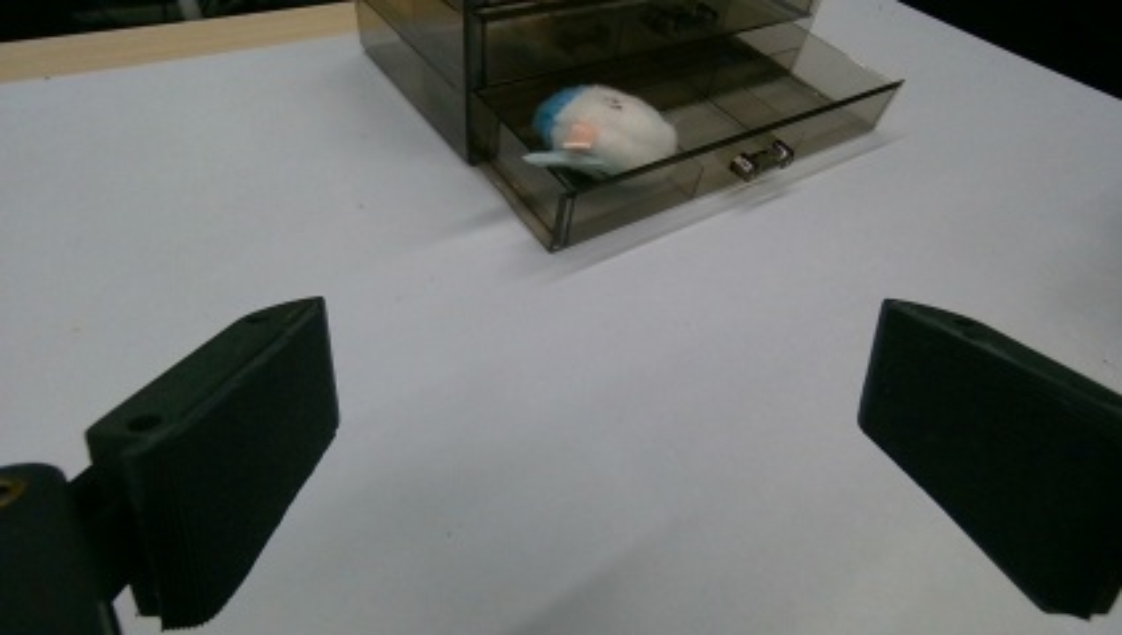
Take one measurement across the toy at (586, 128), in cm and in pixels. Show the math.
True size: about 6.4 cm
Edge pixels: (532, 118), (677, 146)
Apparent size = sqrt((677 - 532)^2 + (146 - 118)^2) = 148 px
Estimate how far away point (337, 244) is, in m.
0.226
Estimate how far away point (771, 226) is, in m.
0.265
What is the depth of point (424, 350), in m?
0.197
